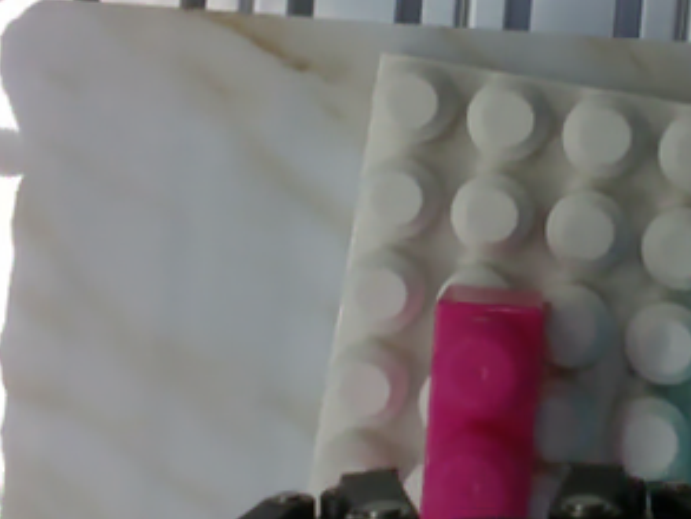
The point at <319, 90> sits 39 centimetres from the camera.
The point at <69, 409> sits 42 centimetres from the camera.
The point at <135, 10> sits 40 centimetres from the camera.
The point at <472, 376> sits 29 centimetres from the camera.
The point at <458, 208> sits 35 centimetres from the camera.
